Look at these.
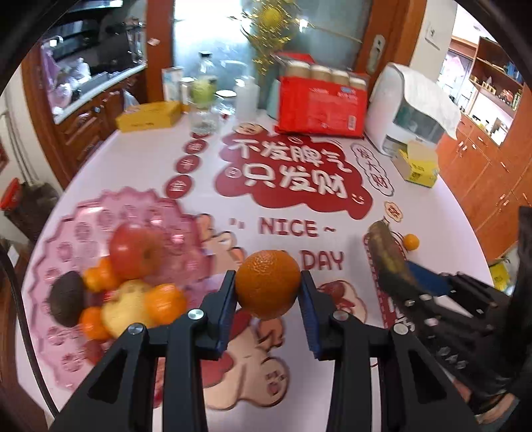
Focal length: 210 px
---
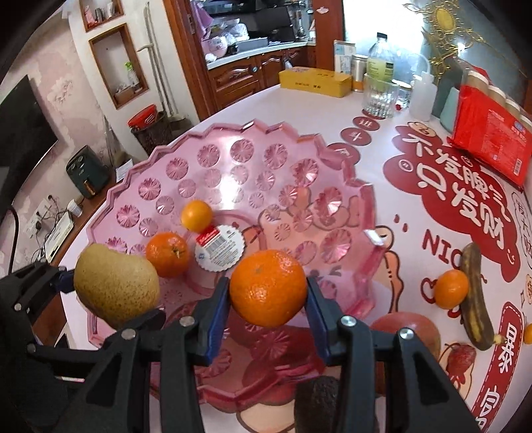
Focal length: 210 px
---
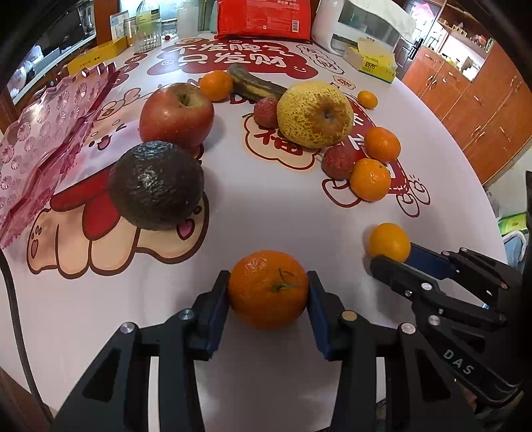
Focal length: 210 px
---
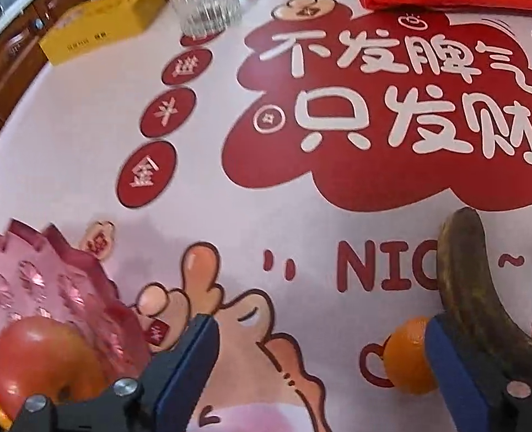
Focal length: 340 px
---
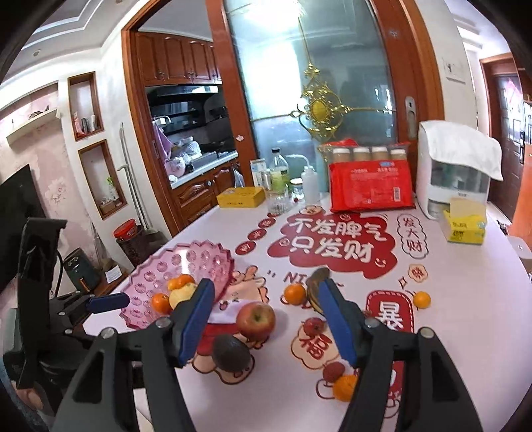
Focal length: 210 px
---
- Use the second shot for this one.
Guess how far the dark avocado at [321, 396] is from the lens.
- 9.7 cm
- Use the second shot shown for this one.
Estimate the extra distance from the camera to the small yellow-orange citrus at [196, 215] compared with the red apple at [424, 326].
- 10.8 cm
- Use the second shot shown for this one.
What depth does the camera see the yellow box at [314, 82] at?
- 40.7 cm
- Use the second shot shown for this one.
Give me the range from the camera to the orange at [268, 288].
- 9.6 cm
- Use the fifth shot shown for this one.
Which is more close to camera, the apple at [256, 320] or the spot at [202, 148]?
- the apple at [256, 320]
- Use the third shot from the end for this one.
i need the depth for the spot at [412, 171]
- 22.3 cm
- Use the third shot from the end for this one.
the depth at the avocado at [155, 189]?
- 9.8 cm
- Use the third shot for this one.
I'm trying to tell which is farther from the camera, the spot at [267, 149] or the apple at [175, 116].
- the spot at [267, 149]
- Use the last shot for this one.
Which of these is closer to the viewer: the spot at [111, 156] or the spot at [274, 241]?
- the spot at [274, 241]
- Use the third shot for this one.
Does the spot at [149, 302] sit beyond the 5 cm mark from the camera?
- yes
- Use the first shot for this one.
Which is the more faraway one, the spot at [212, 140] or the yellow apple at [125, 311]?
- the spot at [212, 140]
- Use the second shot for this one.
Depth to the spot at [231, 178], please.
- 23.4 cm
